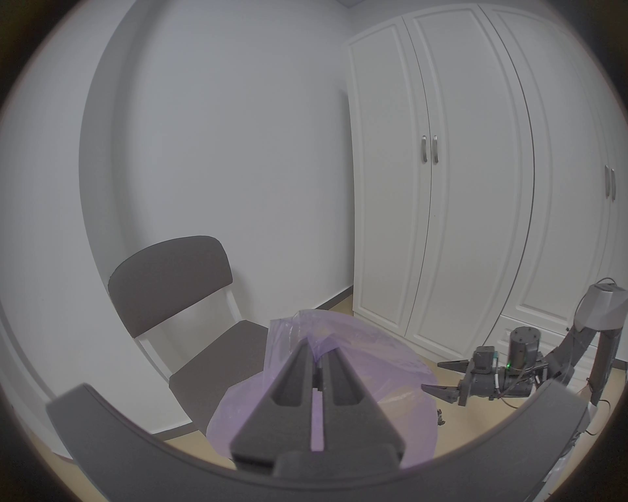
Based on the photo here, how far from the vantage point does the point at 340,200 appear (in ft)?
3.669

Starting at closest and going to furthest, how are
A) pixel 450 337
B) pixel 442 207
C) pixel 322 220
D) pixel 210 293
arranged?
pixel 210 293 → pixel 442 207 → pixel 450 337 → pixel 322 220

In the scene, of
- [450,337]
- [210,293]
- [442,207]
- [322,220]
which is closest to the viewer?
[210,293]

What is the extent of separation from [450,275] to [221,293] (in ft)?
3.381

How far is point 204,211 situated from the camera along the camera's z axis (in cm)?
61.8

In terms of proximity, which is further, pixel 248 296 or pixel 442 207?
pixel 248 296

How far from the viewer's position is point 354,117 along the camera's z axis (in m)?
0.709

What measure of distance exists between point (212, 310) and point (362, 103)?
1253 millimetres

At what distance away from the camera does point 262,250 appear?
836 mm

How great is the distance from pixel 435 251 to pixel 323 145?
84.8 cm

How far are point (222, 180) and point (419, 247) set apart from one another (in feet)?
2.977

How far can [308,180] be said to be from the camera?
91.8 cm

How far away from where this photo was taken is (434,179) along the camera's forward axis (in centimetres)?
54.8

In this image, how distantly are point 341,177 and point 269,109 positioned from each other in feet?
2.019

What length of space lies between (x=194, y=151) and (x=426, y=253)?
1.065 meters

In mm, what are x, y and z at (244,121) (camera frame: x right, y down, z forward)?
(-306, -587, 610)

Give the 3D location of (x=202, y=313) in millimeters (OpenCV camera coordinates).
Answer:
(-520, 289, 681)

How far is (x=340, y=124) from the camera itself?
38.06 inches

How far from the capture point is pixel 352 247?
1333 mm

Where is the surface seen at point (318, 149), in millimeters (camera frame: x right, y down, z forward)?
(30, -605, 904)

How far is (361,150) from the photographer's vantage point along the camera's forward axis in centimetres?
75.6

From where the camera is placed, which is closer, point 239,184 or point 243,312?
point 239,184

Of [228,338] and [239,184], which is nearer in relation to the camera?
[228,338]
